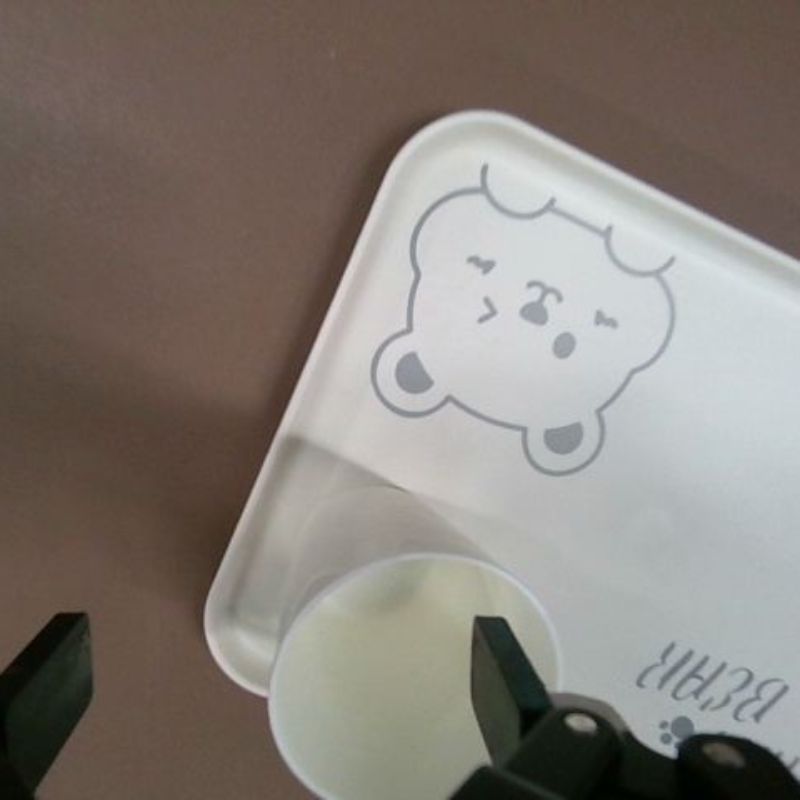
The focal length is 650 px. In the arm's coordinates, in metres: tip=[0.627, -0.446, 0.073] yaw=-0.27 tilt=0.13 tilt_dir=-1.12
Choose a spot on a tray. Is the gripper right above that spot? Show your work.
Tray: pixel (604, 379)
Spot straight below the gripper: (281, 651)
Error right in the image ~ 0.123 m
Error up in the image ~ 0.056 m
Image right, in the arm's axes = (cos(yaw), sin(yaw)) = (cos(-0.27), sin(-0.27)) = (0.964, -0.267)
Image up, in the arm's axes = (-sin(yaw), cos(yaw)) = (0.267, 0.964)
Move = error right * image right + error up * image up = 0.123 * (0.964, -0.267) + 0.056 * (0.267, 0.964) = (0.134, 0.021) m
Target = tip + move = (0.627, -0.446) + (0.134, 0.021) = (0.761, -0.425) m
Length of the move = sqrt(0.134**2 + 0.021**2) = 0.136 m
Lined up (within 0.02 m)? 0.136 >= 0.02, so no
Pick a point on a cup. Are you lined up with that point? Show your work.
Cup: pixel (370, 704)
Spot straight below the gripper: (281, 651)
Error right in the image ~ 0.027 m
Error up in the image ~ -0.035 m
Image right, in the arm's axes = (cos(yaw), sin(yaw)) = (cos(-0.27), sin(-0.27)) = (0.964, -0.267)
Image up, in the arm's axes = (-sin(yaw), cos(yaw)) = (0.267, 0.964)
Move = error right * image right + error up * image up = 0.027 * (0.964, -0.267) + (-0.035) * (0.267, 0.964) = (0.017, -0.041) m
Target = tip + move = (0.627, -0.446) + (0.017, -0.041) = (0.644, -0.487) m
Length of the move = sqrt(0.017**2 + (-0.041)**2) = 0.044 m
Lined up (within 0.02 m)? 0.044 >= 0.02, so no
